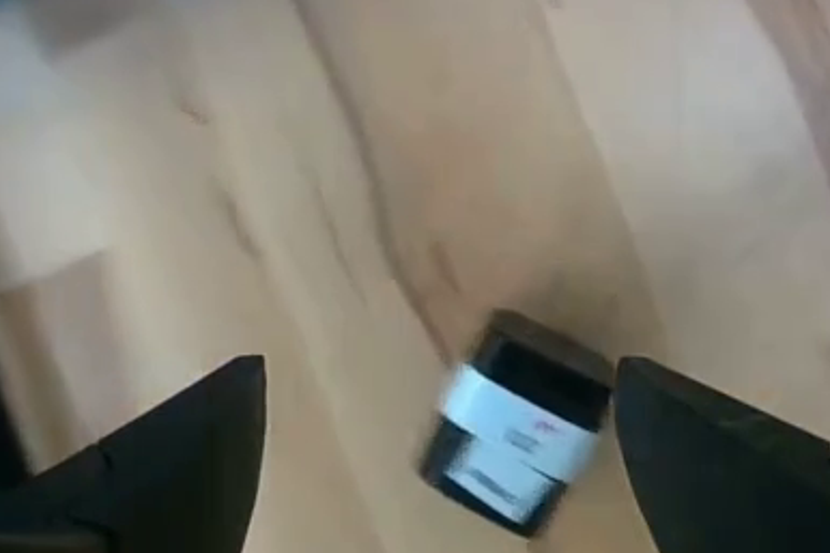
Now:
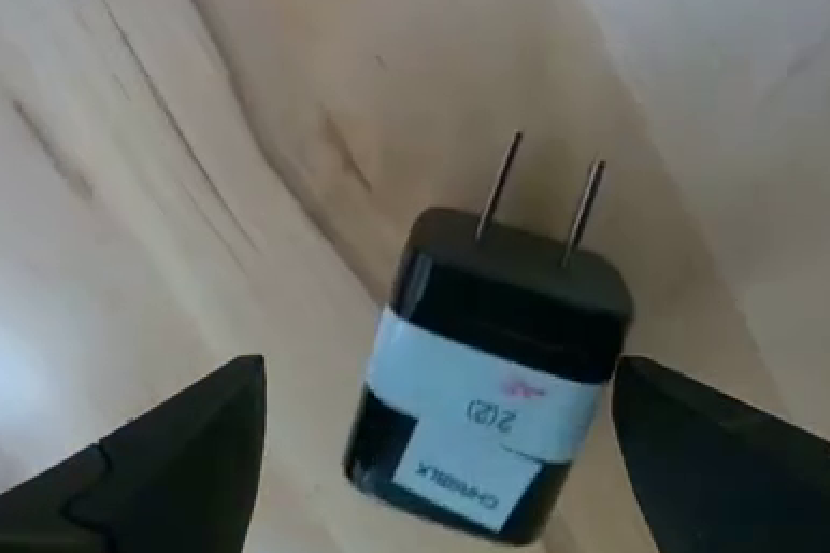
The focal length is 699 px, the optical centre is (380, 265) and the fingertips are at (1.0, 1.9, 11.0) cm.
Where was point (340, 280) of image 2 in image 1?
[423, 345]
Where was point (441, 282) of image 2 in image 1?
[506, 353]
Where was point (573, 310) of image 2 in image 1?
[585, 384]
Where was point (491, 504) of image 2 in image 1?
[513, 502]
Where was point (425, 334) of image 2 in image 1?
[490, 382]
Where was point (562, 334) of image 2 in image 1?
[576, 395]
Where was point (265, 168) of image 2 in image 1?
[386, 262]
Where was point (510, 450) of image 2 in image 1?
[531, 467]
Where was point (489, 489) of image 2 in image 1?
[513, 491]
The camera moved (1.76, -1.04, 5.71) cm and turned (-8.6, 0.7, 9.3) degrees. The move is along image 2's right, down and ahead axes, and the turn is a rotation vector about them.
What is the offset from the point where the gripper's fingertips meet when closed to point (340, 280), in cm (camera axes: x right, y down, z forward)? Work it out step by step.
Match in image 1: (423, 345)
Lens distortion: small
Without the rotation = (423, 345) rotated by (8.6, -0.7, -9.3) degrees = (418, 233)
Shift in x = 418 - 340 = 78 px
Pixels from centre = 418 - 380 = 38 px
Depth = (focal length * move right - pixels from centre * move ahead) / shift = (699 * 1.76 - 38 * 5.71) / 78 = (1230.24 - 216.98) / 78 = 1013.26 / 78 = 13.0 cm
Right of the camera = (x - centre x) * depth / focal length = (340 - 380) * 13.0 / 699 = -0.7 cm
Down from the camera = (y - centre y) * depth / focal length = (280 - 265) * 13.0 / 699 = 0.3 cm
From the fingertips = (right, down, depth) - fingertips = (-0.7, 0.3, 13.0) - (1.0, 1.9, 11.0) = (-1.7, -1.6, 2.0) cm
Would closing now pinch that exact spot? no
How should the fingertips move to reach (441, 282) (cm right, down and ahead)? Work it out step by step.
Match in image 1: (506, 353)
Lens distortion: small
Without the rotation = (506, 353) rotated by (8.6, -0.7, -9.3) degrees = (501, 227)
Shift in x = 501 - 441 = 60 px
Pixels from centre = 501 - 380 = 121 px
Depth = (focal length * move right - pixels from centre * move ahead) / shift = (699 * 1.76 - 121 * 5.71) / 60 = (1230.24 - 690.91) / 60 = 539.33 / 60 = 9.0 cm
Right of the camera = (x - centre x) * depth / focal length = (441 - 380) * 9.0 / 699 = 0.8 cm
Down from the camera = (y - centre y) * depth / focal length = (282 - 265) * 9.0 / 699 = 0.2 cm
From the fingertips = (right, down, depth) - fingertips = (0.8, 0.2, 9.0) - (1.0, 1.9, 11.0) = (-0.2, -1.7, -2.0) cm
Would closing now pinch that exact spot? no
